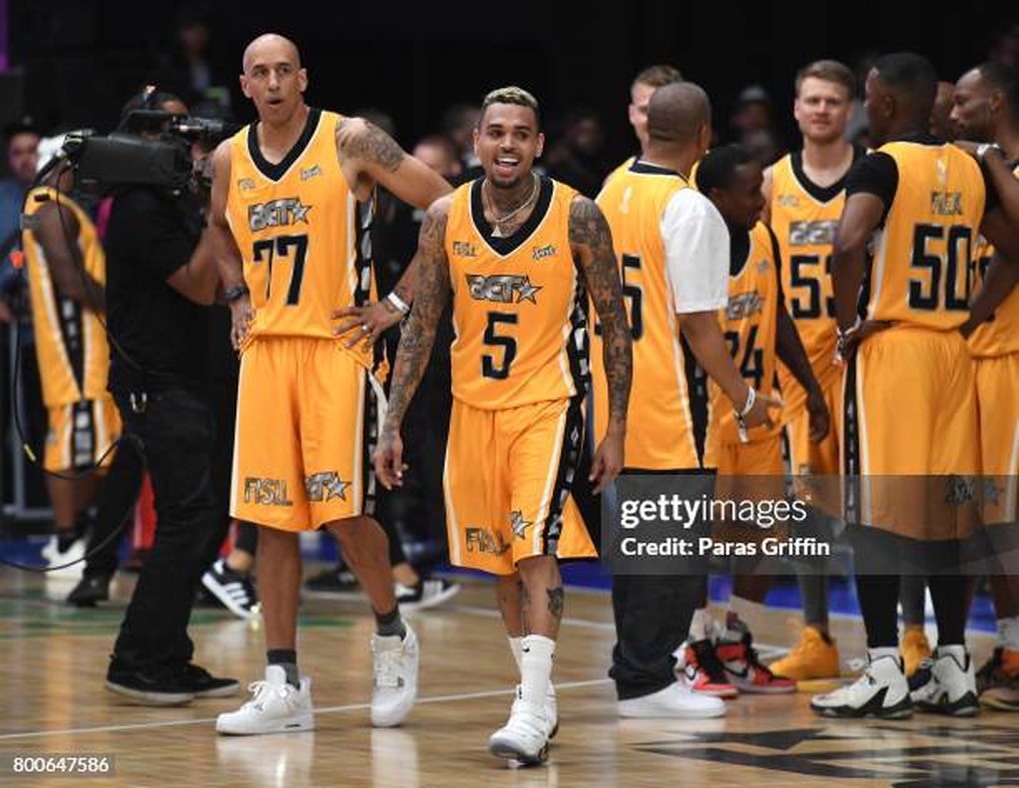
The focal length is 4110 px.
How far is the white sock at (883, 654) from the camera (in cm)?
1467.4
